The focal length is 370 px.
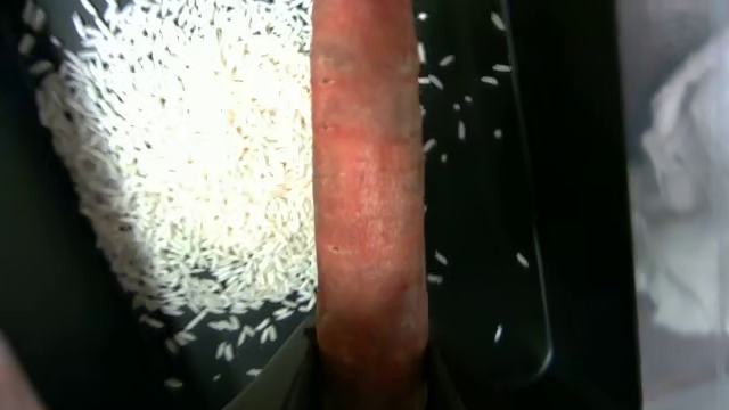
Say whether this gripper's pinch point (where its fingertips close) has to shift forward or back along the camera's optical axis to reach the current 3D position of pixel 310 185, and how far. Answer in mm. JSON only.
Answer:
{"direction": "forward", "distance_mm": 46}

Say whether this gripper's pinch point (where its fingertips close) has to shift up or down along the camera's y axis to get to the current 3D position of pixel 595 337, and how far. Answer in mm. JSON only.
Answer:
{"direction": "down", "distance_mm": 21}

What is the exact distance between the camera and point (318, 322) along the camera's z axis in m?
0.079

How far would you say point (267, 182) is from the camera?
139 millimetres

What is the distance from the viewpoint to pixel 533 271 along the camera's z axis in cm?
16.8

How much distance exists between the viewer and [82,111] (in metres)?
0.124

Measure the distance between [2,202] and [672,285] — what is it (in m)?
0.244

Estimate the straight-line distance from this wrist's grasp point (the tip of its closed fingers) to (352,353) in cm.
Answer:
2.2

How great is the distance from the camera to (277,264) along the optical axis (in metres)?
0.146

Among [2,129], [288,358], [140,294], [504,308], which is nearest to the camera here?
[288,358]

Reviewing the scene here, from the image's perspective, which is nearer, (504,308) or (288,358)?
(288,358)

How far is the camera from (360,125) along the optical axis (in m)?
0.071

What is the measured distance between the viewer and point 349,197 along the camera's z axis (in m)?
0.072

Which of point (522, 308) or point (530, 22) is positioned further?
point (522, 308)

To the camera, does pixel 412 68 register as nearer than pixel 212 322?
Yes

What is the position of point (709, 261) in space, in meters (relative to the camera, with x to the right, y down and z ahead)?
(0.138, 0.023, 0.148)

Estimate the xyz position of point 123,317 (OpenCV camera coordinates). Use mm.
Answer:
(-93, 43, 140)

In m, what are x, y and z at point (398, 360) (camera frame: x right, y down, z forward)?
(0.006, 0.031, 0.074)

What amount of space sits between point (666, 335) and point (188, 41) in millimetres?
246

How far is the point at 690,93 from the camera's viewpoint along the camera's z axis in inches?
5.27

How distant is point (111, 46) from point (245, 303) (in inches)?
4.04

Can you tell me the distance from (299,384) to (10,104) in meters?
0.132

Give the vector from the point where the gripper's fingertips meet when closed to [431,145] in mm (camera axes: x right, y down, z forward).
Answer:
(26, -57, 51)

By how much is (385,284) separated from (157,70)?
4.33 inches

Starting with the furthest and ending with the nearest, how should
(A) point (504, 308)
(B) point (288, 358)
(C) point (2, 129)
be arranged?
(A) point (504, 308) → (C) point (2, 129) → (B) point (288, 358)

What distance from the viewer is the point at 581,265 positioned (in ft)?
0.481

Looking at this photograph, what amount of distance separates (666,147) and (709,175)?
0.76 inches
